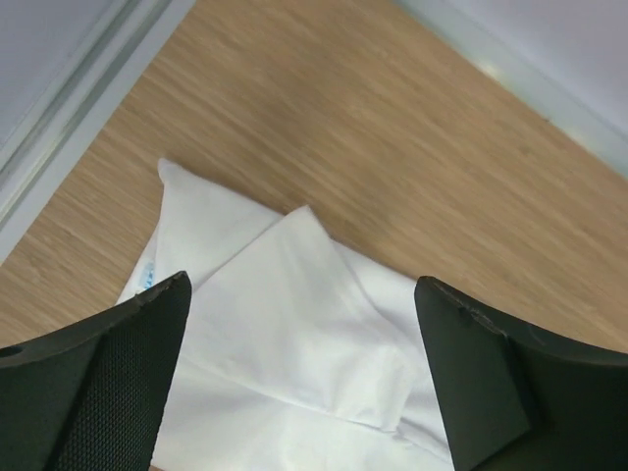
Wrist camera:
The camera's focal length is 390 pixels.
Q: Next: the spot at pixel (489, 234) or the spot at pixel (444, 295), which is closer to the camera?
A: the spot at pixel (444, 295)
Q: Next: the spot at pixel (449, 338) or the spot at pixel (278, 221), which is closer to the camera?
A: the spot at pixel (449, 338)
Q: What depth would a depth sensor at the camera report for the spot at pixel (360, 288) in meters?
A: 0.292m
